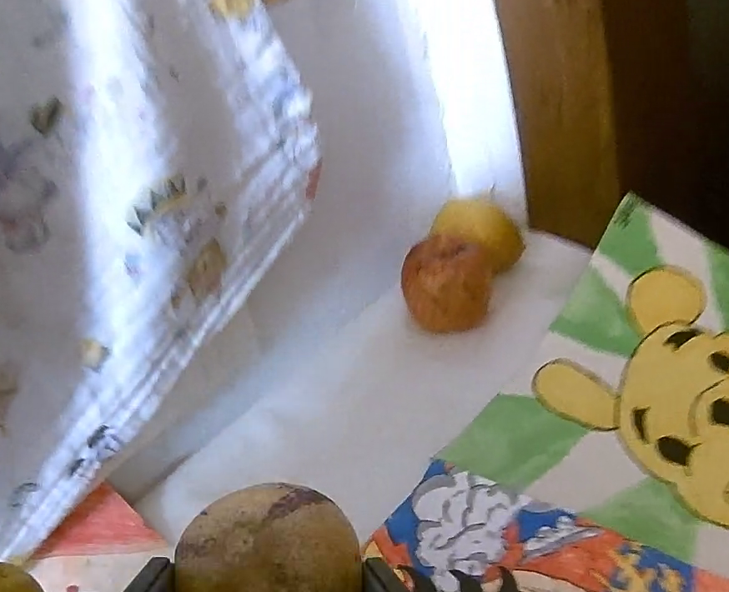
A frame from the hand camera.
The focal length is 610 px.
Query: depth of the white ledge at (328, 383)
Reply in plain English.
Result: Depth: 0.402 metres.
Query: Tell me the distance from the viewpoint to the apple at (449, 283). Reply in plain English.
Result: The apple at (449, 283) sits about 0.396 metres away.
Query: Depth reading at the round brown fruit at (267, 574)? Reply in plain English.
Result: That's 0.114 metres.
Query: How far does the white ledge at (328, 383) sit from the apple at (449, 283)? Reply in plain English.
Result: My estimate is 0.101 metres.
Query: Can you tell me which is farther away, point (99, 231) or point (306, 201)? Reply in plain English.
Result: Looks like point (306, 201).
Query: Does point (128, 253) or point (425, 400) sit farther from the camera? Reply in plain English.
Result: Point (425, 400) is the more distant one.
